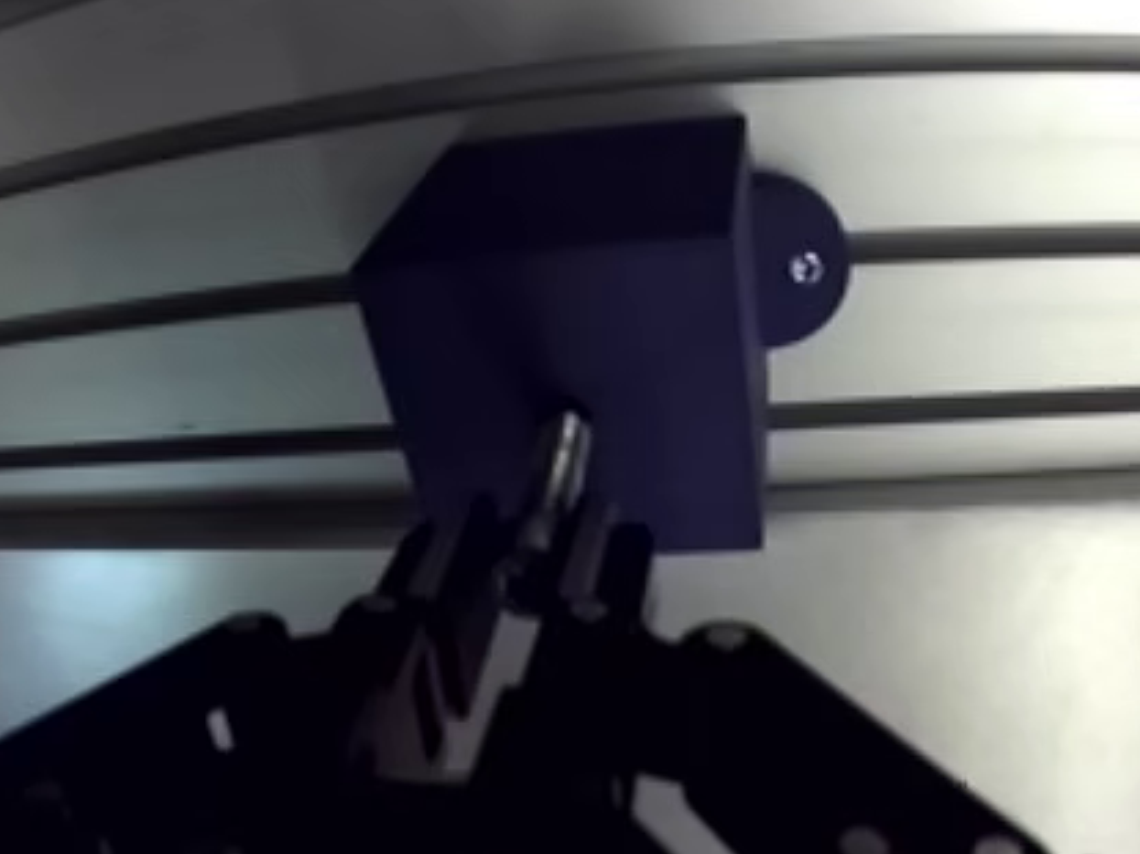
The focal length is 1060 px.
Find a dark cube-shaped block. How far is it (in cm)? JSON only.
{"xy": [556, 262], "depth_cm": 19.0}
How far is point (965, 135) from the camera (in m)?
0.241
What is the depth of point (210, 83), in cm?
23.8
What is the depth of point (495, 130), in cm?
24.5
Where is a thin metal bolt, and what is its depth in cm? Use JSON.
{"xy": [806, 264], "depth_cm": 25.0}
